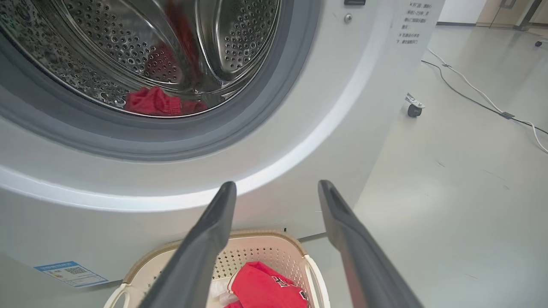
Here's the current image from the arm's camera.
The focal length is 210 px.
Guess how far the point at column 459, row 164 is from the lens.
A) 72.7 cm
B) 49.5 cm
A
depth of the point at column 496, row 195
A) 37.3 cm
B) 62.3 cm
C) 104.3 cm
B
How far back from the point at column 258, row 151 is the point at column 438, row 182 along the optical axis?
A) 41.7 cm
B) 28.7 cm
A
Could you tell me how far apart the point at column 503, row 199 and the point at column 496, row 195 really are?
2.1 cm
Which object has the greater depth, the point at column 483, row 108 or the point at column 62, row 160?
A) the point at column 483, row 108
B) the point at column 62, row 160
A
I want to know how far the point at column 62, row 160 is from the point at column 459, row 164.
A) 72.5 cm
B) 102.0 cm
B
